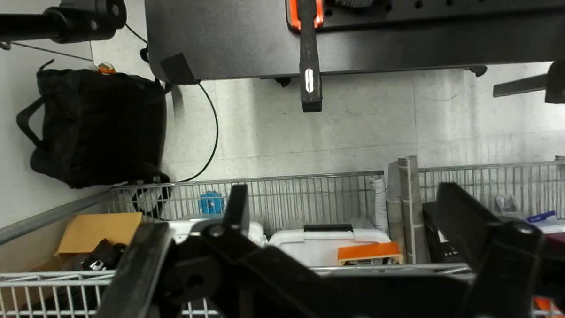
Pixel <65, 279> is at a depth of 45 cm.
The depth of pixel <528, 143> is 100 cm.
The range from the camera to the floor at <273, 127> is 111 cm.
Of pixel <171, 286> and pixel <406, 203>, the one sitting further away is pixel <406, 203>.
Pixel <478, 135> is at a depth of 102 cm.
